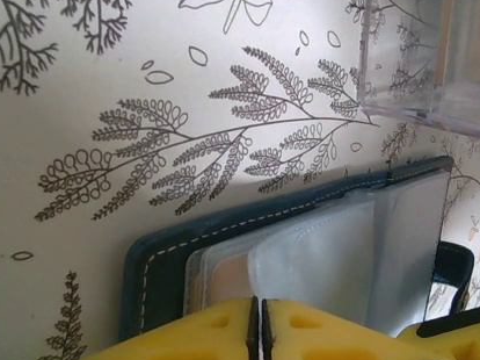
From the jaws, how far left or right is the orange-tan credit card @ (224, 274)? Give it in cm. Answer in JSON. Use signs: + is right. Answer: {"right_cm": -0.8}
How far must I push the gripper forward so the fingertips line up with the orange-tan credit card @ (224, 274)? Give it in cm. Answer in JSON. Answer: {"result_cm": 0.8}
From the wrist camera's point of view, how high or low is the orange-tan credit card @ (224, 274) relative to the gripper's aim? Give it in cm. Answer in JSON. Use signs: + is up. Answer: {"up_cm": 0.5}
